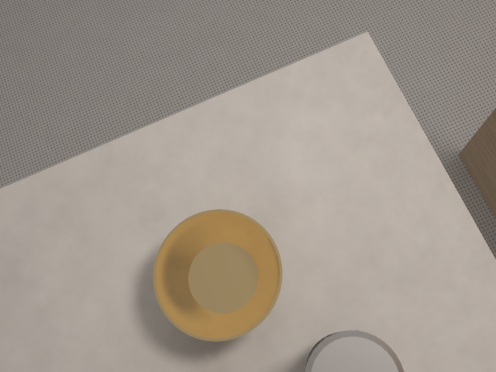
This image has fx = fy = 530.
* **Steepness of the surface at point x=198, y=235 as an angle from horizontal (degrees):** 52
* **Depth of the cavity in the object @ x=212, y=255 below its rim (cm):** 3.3
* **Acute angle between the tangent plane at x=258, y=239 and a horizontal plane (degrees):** 56
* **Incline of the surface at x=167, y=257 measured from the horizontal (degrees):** 60
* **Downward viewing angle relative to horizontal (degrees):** 73
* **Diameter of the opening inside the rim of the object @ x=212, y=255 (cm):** 10.9
